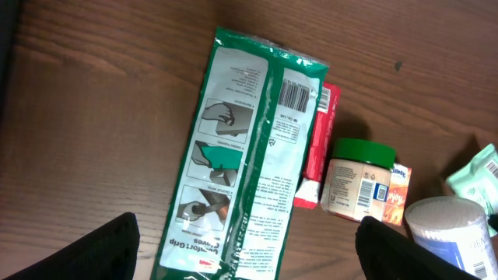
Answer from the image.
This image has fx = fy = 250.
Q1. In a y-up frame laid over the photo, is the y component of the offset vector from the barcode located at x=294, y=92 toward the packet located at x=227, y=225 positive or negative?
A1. Negative

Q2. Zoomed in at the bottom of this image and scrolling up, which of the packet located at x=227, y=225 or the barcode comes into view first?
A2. The packet

